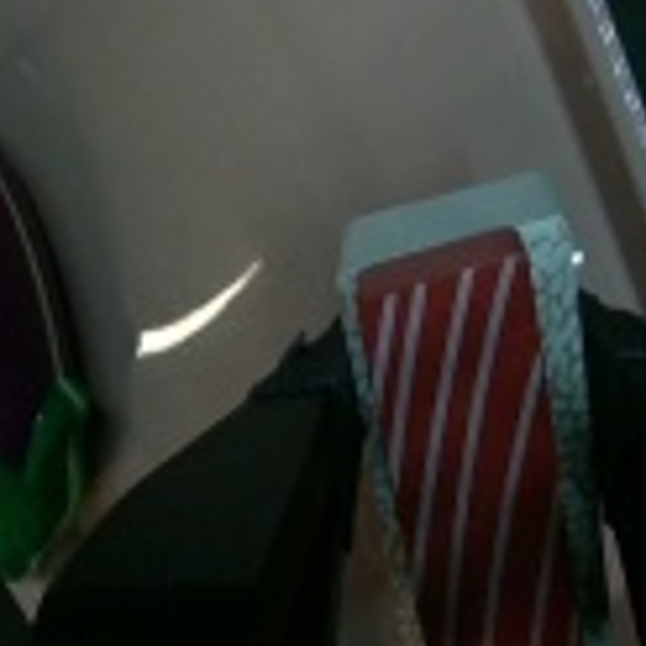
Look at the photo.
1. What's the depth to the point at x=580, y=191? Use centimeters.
approx. 15.6 cm
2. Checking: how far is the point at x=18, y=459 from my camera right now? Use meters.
approx. 0.160 m
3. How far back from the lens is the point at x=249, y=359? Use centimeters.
approx. 17.2 cm
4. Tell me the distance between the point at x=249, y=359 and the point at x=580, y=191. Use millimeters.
approx. 71 mm
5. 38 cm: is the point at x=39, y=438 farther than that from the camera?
no
